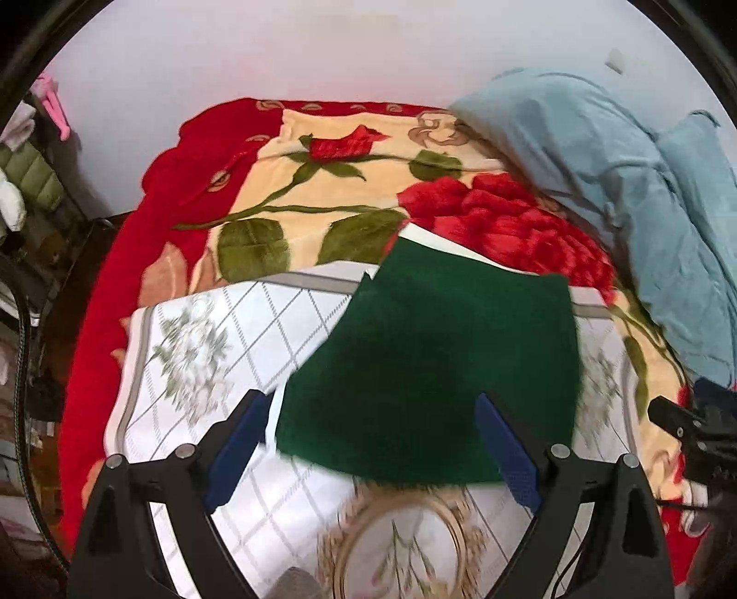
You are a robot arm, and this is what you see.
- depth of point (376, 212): 45.3 centimeters
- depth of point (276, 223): 43.3 centimeters
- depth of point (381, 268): 33.8 centimeters
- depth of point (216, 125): 56.2 centimeters
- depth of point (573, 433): 27.0 centimeters
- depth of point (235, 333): 34.7 centimeters
